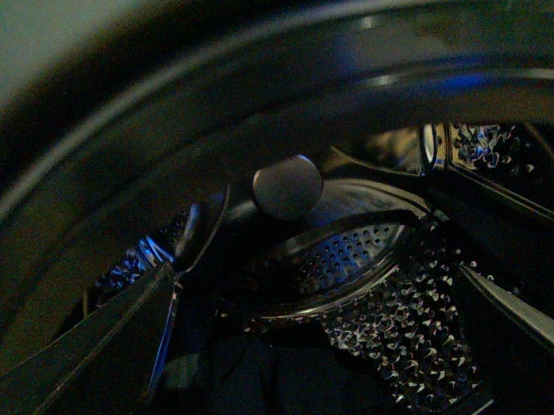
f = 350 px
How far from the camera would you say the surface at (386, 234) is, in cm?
61.0 cm
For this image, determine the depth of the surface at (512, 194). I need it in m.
0.400 m
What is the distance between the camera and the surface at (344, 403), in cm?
36.6 cm
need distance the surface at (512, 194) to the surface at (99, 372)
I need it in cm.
45.8 cm
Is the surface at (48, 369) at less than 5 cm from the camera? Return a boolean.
false
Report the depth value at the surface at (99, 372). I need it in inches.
2.7 in
